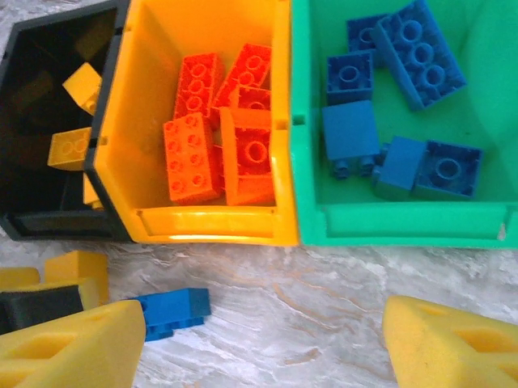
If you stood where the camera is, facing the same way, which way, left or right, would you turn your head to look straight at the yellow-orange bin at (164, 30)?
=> left
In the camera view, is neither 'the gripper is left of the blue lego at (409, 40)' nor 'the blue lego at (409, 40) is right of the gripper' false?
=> yes
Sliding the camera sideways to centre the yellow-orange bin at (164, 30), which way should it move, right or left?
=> left
